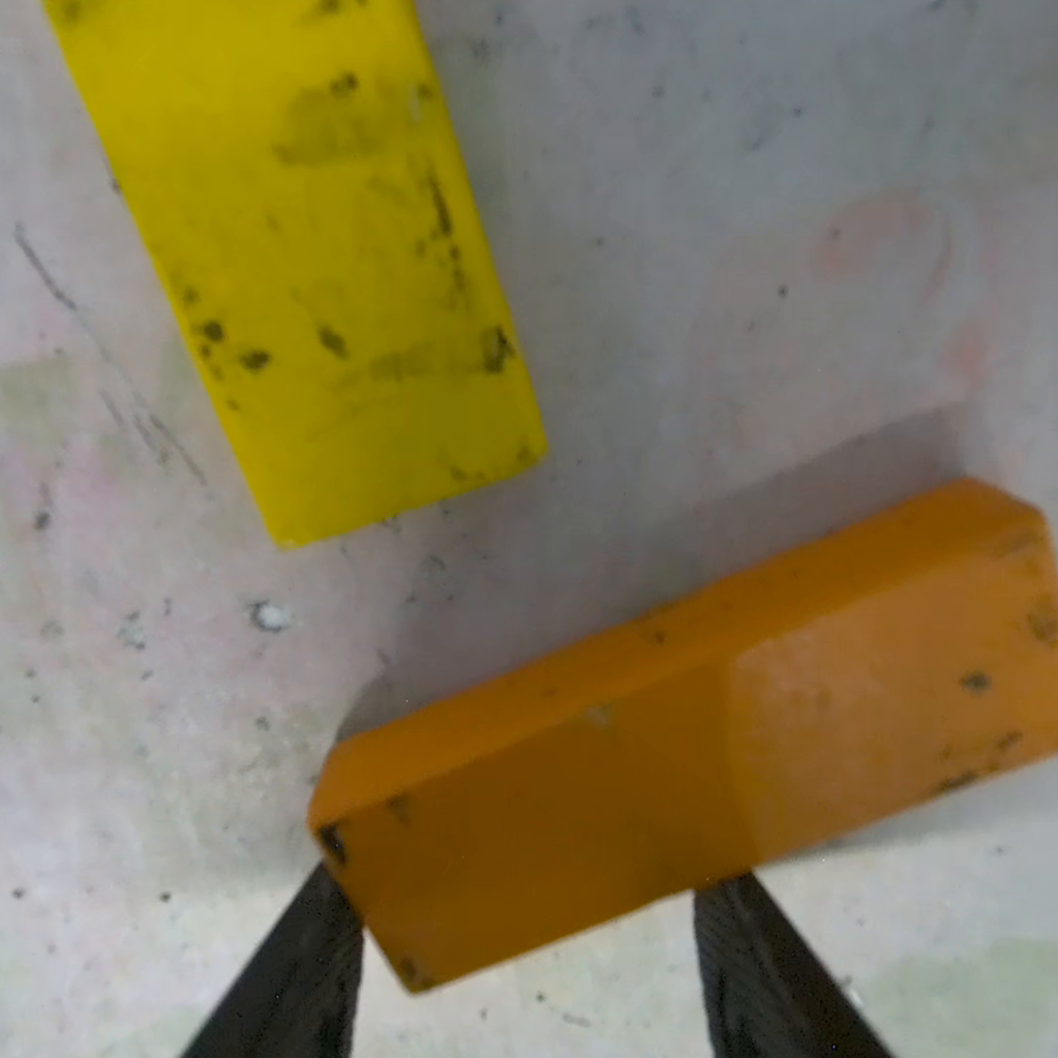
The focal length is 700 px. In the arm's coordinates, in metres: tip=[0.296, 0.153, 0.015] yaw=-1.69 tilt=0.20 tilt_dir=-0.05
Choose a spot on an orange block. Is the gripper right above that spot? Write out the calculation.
Orange block: pixel (691, 741)
Where the gripper would land: (514, 878)
Gap right in the image ≈ 0.019 m
Gap up in the image ≈ 0.029 m
Image right, in the arm's axes = (cos(yaw), sin(yaw)) = (cos(-1.69), sin(-1.69)) = (-0.119, -0.993)
Image up, in the arm's axes = (-sin(yaw), cos(yaw)) = (0.993, -0.119)
Move = gap right × image right + gap up × image up = 0.019 × (-0.119, -0.993) + 0.029 × (0.993, -0.119) = (0.027, -0.022) m
Target = tip + move = (0.296, 0.153) + (0.027, -0.022) = (0.323, 0.131) m
Length of the move = √(0.027² + (-0.022)²) = 0.035 m
Lined up (within 0.02 m)? 0.035 ≥ 0.02, so no
